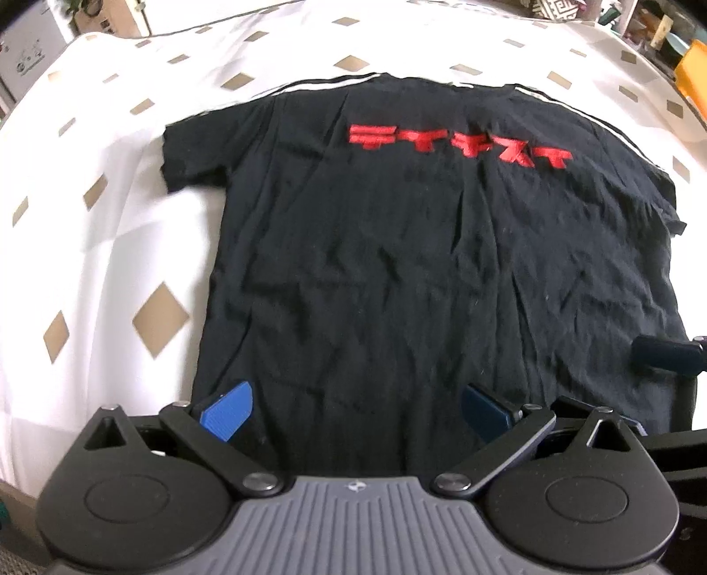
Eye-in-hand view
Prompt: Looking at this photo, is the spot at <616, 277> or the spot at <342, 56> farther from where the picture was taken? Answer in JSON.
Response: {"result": "spot at <342, 56>"}

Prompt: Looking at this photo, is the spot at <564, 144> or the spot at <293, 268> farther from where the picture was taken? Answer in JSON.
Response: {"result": "spot at <564, 144>"}

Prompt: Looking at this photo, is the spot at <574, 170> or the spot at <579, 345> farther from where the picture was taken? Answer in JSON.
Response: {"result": "spot at <574, 170>"}

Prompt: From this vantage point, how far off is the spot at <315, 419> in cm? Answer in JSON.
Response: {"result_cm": 20.0}

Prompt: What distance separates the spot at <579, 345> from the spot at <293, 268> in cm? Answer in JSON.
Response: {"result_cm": 22.1}

